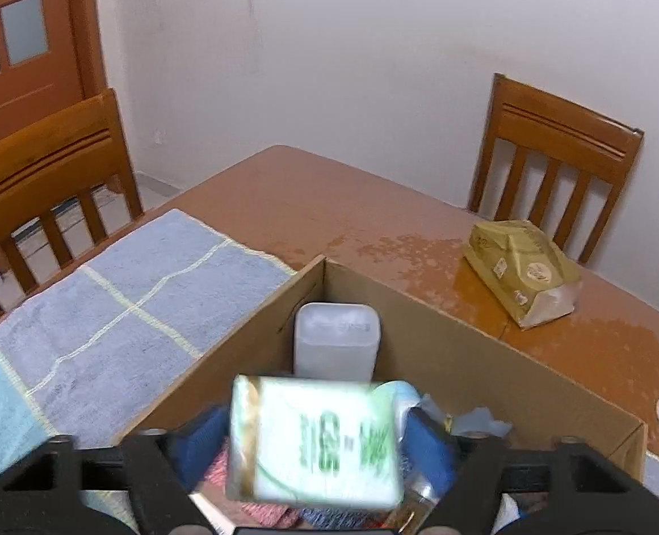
Please report how much more distance separates the camera from pixel (x=338, y=367) than from the white-and-green packet at (x=314, y=447). Answer: 20.5 centimetres.
Please report how much more distance separates the camera from pixel (x=152, y=87) than from pixel (x=33, y=201). Answer: 104.6 centimetres.
Please report how much more distance separates the camera from pixel (x=51, y=171) than from pixel (x=113, y=358). Answer: 22.8 centimetres.
Please report how much more distance separates the camera from pixel (x=576, y=53) than from pixel (x=50, y=454). Answer: 70.6 centimetres.
How much distance lies between pixel (x=33, y=201) and the white-and-green packet at (x=314, y=447), point to point? Answer: 70.3 centimetres.
